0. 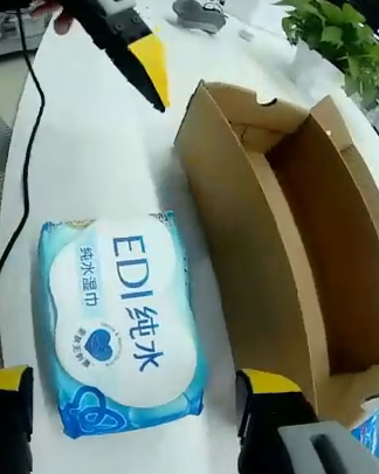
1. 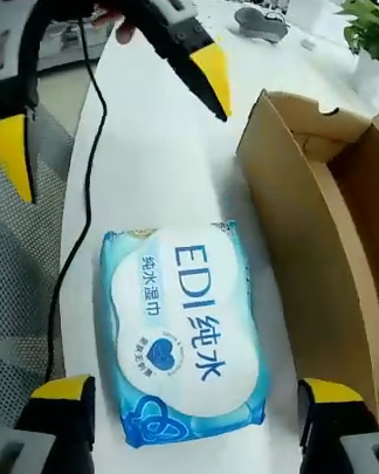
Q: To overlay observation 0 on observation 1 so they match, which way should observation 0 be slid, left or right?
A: right
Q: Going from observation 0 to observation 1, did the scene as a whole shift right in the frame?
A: yes
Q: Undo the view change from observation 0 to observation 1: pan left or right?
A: right
